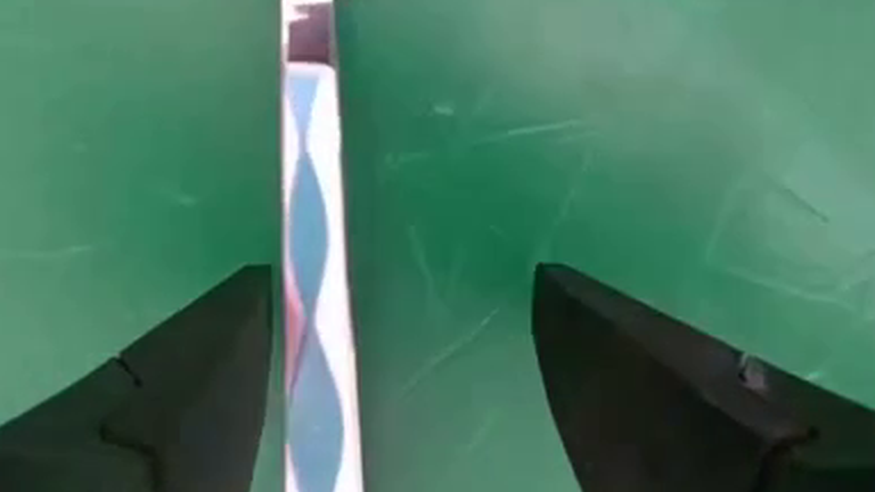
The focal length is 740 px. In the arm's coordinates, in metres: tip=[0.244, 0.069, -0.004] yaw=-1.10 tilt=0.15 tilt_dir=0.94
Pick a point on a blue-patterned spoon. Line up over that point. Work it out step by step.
Blue-patterned spoon: pixel (308, 208)
Going straight down, the gripper lands at: (399, 282)
Offset right in the picture ≈ -0.013 m
Offset up in the picture ≈ 0.014 m
Picture right, in the arm's axes = (cos(yaw), sin(yaw)) = (cos(-1.10), sin(-1.10)) = (0.454, -0.891)
Picture up, in the arm's axes = (-sin(yaw), cos(yaw)) = (0.891, 0.454)
Move = offset right × picture right + offset up × picture up = -0.013 × (0.454, -0.891) + 0.014 × (0.891, 0.454) = (0.007, 0.018) m
Goal = tip + move = (0.244, 0.069) + (0.007, 0.018) = (0.251, 0.087) m
Distance to move = √(0.007² + 0.018²) = 0.019 m
Lined up to begin with (within 0.02 m)? 0.019 < 0.02, so yes
